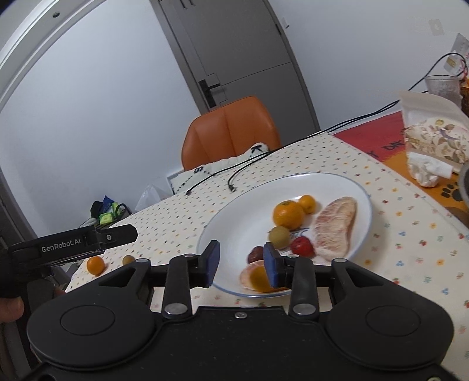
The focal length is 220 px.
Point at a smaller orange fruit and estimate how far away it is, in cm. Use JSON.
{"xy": [307, 203], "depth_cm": 27.0}
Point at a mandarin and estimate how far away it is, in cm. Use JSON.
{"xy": [288, 214], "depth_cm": 25.3}
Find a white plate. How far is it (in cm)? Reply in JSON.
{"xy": [337, 182], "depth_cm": 26.3}
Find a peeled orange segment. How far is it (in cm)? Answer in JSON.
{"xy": [254, 276], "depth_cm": 17.6}
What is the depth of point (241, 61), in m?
1.480
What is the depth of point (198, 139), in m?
0.988
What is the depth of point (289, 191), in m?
0.315
